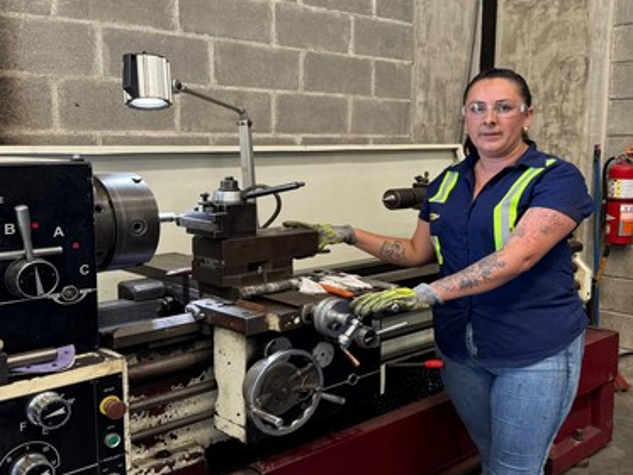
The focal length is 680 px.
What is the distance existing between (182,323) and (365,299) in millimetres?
332

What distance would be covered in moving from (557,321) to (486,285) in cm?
22

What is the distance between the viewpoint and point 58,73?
1.76 m

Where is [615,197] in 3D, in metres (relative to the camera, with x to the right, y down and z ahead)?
(1.17, -0.16, 2.62)

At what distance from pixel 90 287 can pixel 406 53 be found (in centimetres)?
187

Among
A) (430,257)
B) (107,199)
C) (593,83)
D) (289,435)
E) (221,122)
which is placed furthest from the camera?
(593,83)

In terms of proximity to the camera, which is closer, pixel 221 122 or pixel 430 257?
pixel 430 257

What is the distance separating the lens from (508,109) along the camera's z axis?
4.54 feet

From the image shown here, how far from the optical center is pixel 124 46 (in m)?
1.85

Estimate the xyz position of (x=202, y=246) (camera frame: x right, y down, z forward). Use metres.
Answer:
(-0.22, 0.02, 1.35)

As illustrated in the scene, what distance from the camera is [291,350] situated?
123cm

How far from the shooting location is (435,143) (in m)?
2.69

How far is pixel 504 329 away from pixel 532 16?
1842 millimetres

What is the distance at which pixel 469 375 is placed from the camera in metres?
1.48

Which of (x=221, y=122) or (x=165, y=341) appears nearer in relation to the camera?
(x=165, y=341)

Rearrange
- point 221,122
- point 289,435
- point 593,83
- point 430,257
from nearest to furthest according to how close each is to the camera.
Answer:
1. point 289,435
2. point 430,257
3. point 221,122
4. point 593,83

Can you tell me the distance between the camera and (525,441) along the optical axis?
1.40 metres

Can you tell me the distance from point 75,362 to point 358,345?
0.52 metres

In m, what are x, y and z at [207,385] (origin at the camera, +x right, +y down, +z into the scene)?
(-0.20, 0.27, 1.27)

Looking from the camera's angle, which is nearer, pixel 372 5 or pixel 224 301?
pixel 224 301

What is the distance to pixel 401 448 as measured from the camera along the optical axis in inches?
59.7

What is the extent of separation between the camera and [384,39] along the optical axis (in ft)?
8.08

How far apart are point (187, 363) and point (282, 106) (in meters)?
1.20
